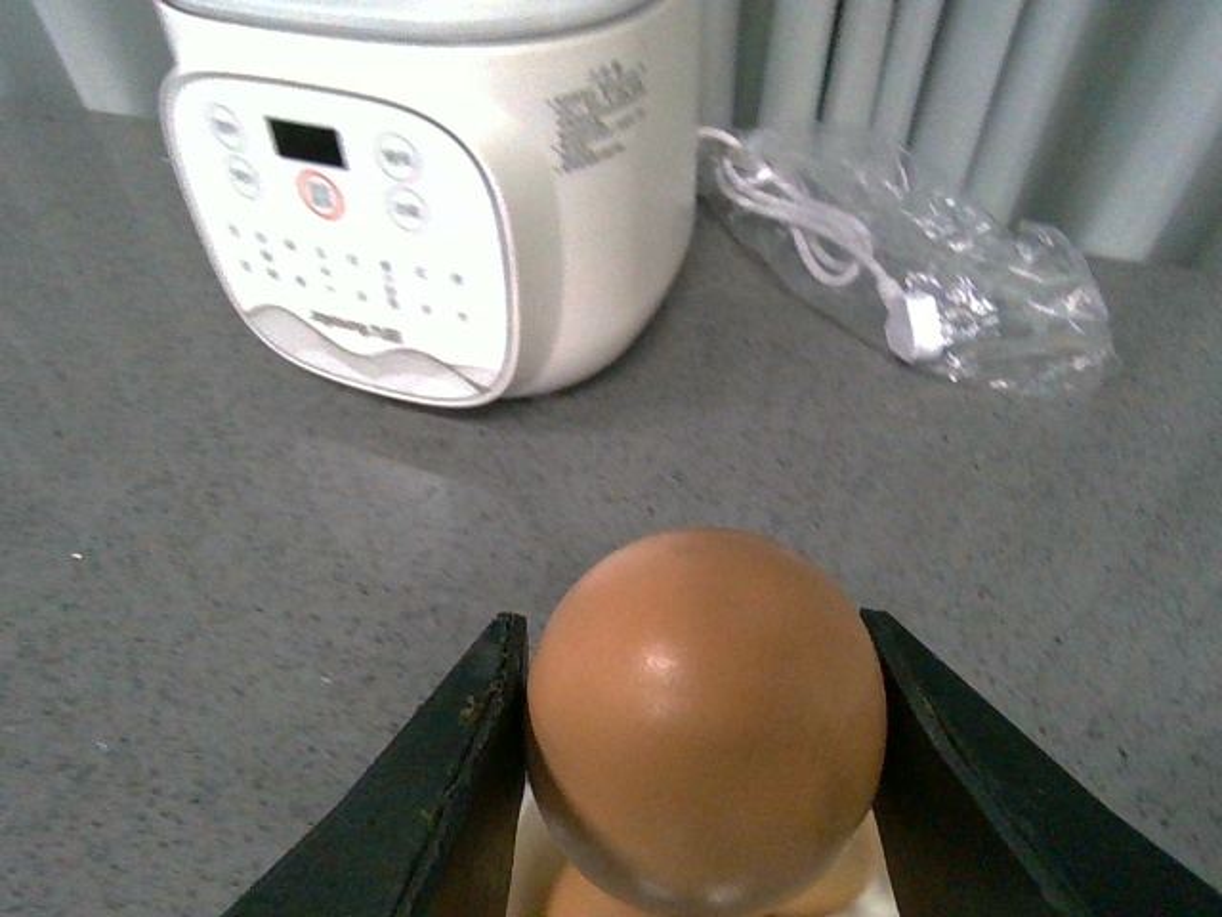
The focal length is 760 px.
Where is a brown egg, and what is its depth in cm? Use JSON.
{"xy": [707, 698], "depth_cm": 7.5}
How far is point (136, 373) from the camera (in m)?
0.41
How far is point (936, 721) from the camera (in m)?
0.08
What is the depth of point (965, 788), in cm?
6.9
